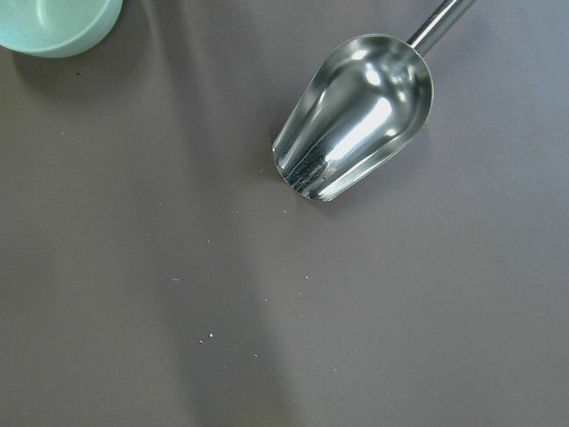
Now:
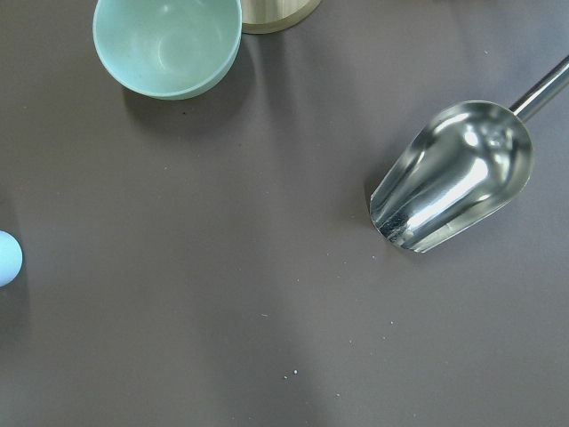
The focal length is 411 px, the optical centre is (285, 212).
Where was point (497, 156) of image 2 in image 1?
[401, 94]
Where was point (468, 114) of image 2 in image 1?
[368, 50]
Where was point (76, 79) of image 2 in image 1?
out of view
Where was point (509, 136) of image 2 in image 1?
[411, 72]
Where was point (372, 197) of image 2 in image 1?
[276, 145]
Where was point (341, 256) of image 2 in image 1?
[251, 212]
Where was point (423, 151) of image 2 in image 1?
[324, 90]
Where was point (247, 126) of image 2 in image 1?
[145, 82]
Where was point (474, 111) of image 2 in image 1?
[373, 47]
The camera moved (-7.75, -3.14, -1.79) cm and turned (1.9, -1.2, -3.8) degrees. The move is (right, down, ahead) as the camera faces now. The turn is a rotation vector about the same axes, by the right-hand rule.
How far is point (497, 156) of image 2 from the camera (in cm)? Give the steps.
In image 1: (401, 94)
Lens distortion: small
With the camera's turn undone = (401, 94) rotated by (-1.9, 1.2, 3.8) degrees = (416, 116)
Shift in x = 416 - 497 = -81 px
Pixels from centre = 416 - 285 = 131 px
Depth = (focal length · move right - pixels from centre · move ahead) / shift = (411 · (-7.75) - 131 · (-1.79)) / (-81) = (-3185.25 - (-234.49)) / (-81) = -2950.76 / (-81) = 36.4 cm
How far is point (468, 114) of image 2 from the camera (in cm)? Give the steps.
In image 1: (368, 50)
Lens distortion: small
With the camera's turn undone = (368, 50) rotated by (-1.9, 1.2, 3.8) degrees = (386, 71)
Shift in x = 386 - 468 = -82 px
Pixels from centre = 386 - 285 = 101 px
Depth = (focal length · move right - pixels from centre · move ahead) / shift = (411 · (-7.75) - 101 · (-1.79)) / (-82) = (-3185.25 - (-180.79)) / (-82) = -3004.46 / (-82) = 36.6 cm
